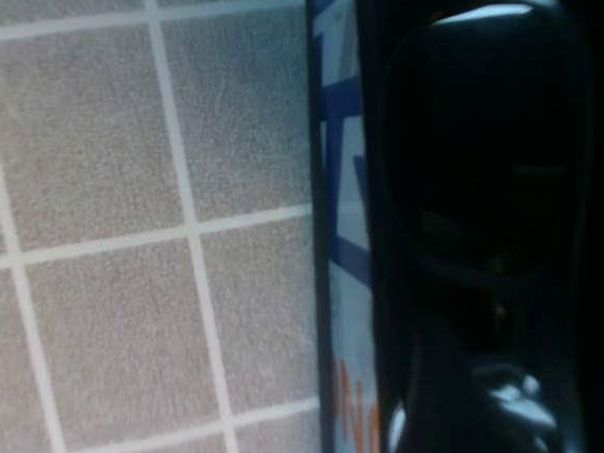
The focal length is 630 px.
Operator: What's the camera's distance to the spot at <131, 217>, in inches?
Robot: 5.7 inches
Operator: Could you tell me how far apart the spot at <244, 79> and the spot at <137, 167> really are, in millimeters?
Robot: 32 millimeters
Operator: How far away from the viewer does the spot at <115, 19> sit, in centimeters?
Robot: 14.0 centimeters
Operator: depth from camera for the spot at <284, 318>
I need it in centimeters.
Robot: 15.3 centimeters
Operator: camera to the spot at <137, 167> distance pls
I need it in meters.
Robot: 0.143 meters
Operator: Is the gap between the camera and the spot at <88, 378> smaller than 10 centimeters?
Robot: no
